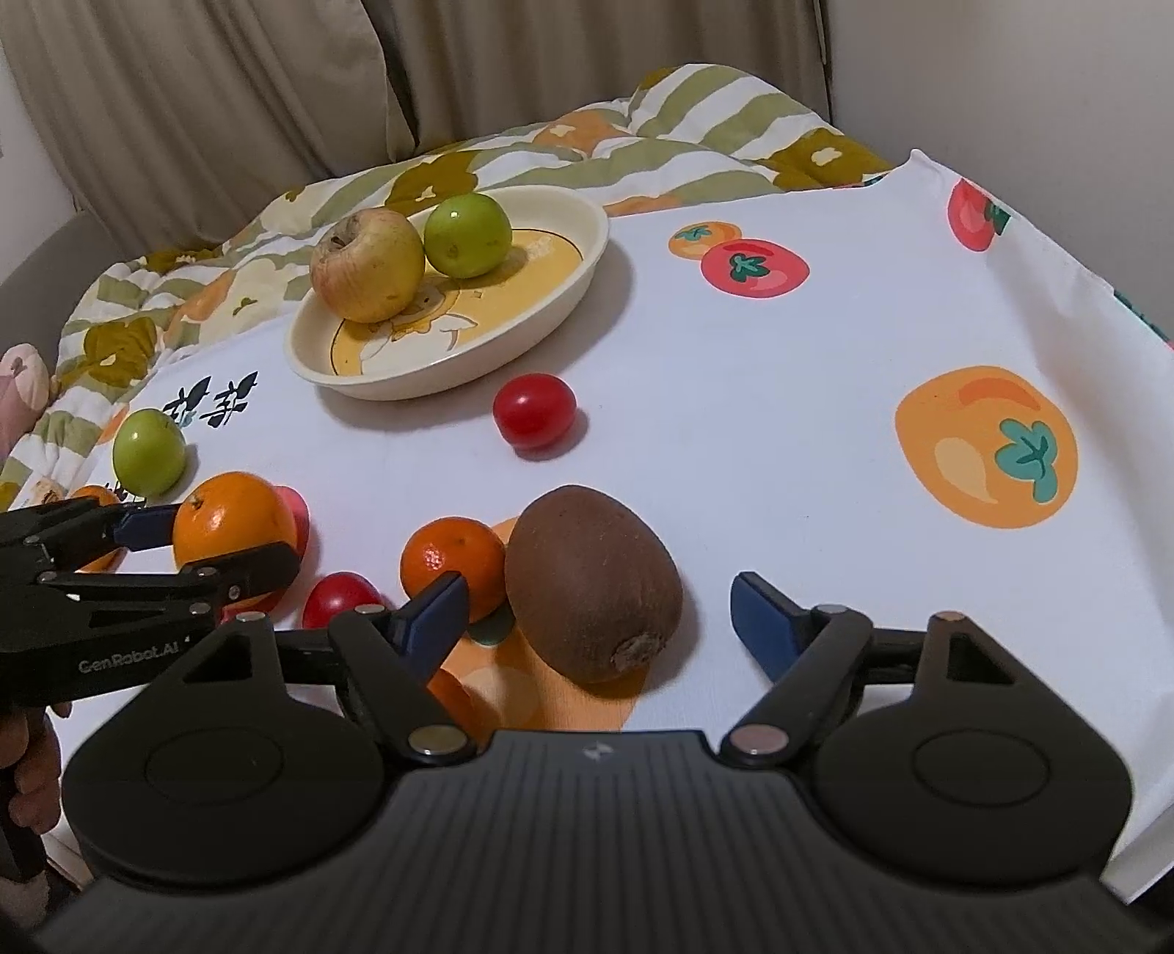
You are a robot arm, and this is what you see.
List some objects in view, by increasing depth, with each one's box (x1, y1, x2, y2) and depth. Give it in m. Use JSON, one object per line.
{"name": "brown kiwi fruit", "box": [505, 485, 683, 685], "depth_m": 0.126}
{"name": "red cherry tomato", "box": [302, 572, 384, 629], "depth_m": 0.171}
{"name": "red cherry tomato", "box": [492, 374, 577, 450], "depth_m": 0.215}
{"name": "green fruit", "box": [112, 409, 186, 498], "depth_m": 0.251}
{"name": "yellow red apple", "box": [310, 207, 425, 324], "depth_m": 0.275}
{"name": "red cherry tomato", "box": [701, 238, 810, 298], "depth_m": 0.287}
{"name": "cream plate", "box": [285, 186, 609, 401], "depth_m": 0.290}
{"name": "green fruit", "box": [423, 193, 512, 280], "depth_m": 0.295}
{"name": "beige curtain", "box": [365, 0, 828, 149], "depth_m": 1.059}

